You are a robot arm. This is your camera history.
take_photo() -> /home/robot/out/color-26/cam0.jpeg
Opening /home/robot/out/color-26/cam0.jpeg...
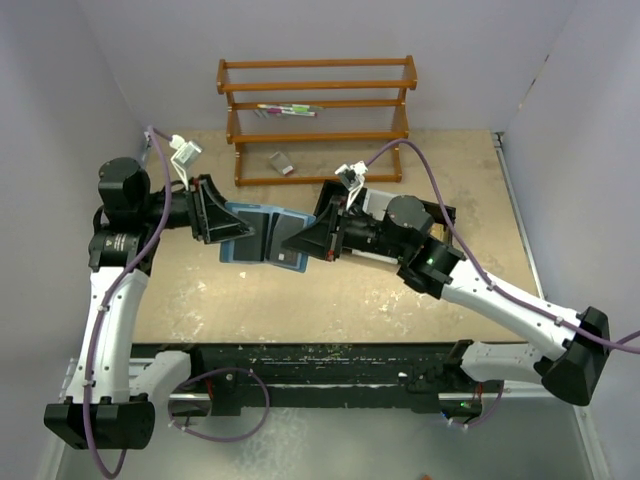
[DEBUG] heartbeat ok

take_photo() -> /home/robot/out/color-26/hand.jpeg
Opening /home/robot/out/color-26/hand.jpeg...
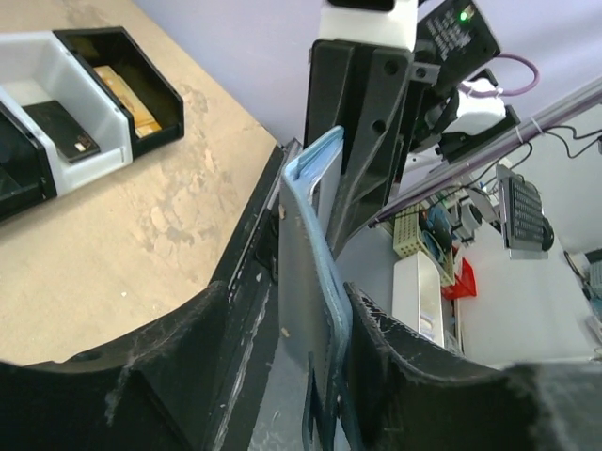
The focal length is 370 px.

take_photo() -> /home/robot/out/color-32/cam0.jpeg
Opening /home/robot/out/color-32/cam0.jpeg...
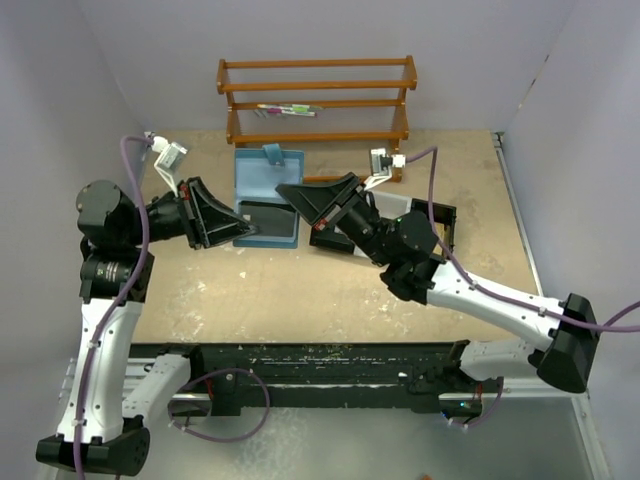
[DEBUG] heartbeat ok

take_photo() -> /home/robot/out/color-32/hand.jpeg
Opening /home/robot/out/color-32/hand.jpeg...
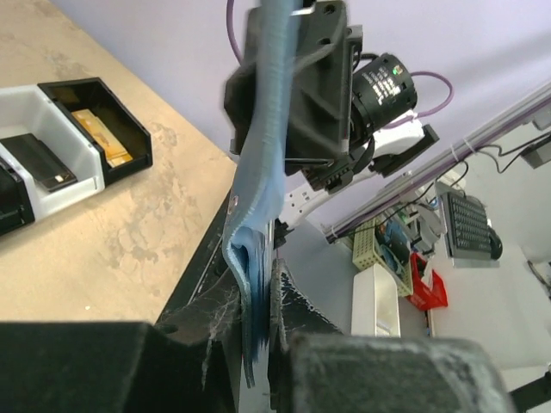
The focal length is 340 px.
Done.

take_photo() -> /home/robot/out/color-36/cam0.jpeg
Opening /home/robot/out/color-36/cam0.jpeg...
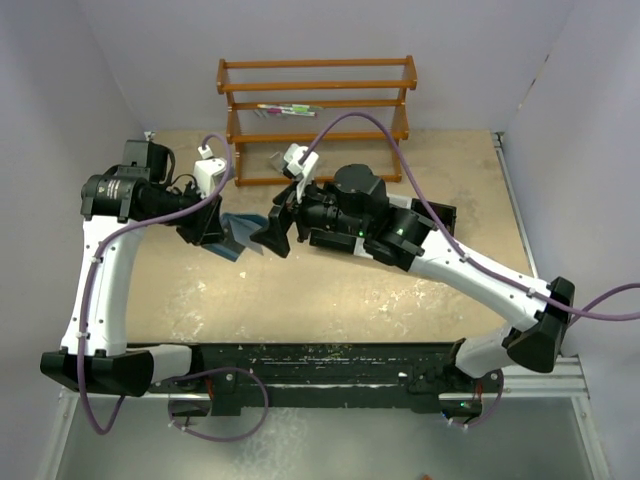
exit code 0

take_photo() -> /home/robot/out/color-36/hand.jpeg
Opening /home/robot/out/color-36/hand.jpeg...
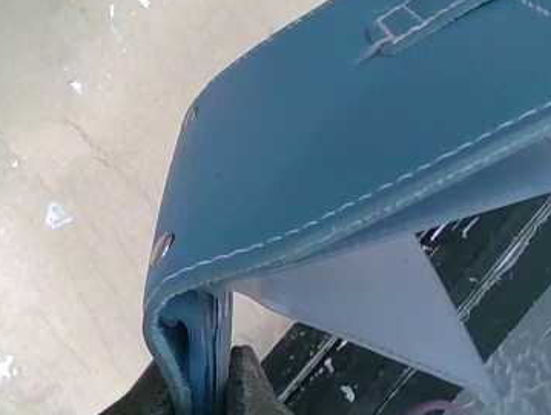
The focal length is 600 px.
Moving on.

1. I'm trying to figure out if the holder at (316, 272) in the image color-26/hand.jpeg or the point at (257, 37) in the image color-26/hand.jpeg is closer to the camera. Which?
The holder at (316, 272) in the image color-26/hand.jpeg
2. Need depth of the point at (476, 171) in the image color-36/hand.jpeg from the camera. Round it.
9 cm
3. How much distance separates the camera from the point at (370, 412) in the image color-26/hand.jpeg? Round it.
9 cm
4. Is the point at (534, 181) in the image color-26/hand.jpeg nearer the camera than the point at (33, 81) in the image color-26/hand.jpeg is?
No
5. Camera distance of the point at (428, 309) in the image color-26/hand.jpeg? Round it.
92 cm
